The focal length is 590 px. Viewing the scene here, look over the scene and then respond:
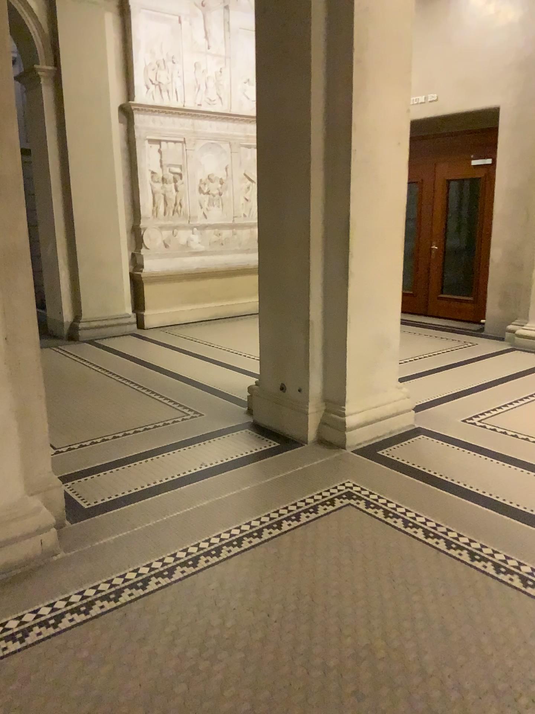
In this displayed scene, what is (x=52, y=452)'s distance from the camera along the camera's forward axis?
152 inches

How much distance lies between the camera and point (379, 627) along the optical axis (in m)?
2.23

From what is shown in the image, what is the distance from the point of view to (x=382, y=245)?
3.87m

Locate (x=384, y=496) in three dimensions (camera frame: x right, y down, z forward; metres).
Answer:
(0.65, 0.81, 3.25)

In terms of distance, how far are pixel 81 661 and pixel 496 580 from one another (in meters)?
1.68

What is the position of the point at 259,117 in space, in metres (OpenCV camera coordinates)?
(-0.05, -1.50, 3.85)

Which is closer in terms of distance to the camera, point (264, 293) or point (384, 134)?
point (384, 134)

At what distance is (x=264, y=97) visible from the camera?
3797 mm

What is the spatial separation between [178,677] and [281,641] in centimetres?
39

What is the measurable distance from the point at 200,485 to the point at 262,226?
176 centimetres

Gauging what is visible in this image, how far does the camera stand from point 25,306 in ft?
9.04

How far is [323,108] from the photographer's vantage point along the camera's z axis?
3664mm

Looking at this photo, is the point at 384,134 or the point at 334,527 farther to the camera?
the point at 384,134

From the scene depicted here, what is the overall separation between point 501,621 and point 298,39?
333 centimetres

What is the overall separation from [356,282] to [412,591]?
204cm

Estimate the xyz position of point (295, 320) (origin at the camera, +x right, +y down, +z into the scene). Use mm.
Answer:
(198, -194, 4047)

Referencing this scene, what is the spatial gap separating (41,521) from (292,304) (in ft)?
6.89

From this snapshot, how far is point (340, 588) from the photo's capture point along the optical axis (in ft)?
8.07

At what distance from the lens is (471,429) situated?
13.8 ft

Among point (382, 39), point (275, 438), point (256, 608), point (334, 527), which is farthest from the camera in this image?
point (275, 438)

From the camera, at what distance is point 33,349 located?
9.24 ft

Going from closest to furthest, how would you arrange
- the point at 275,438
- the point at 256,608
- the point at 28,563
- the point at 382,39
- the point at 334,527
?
the point at 256,608
the point at 28,563
the point at 334,527
the point at 382,39
the point at 275,438

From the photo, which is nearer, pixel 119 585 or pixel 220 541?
pixel 119 585
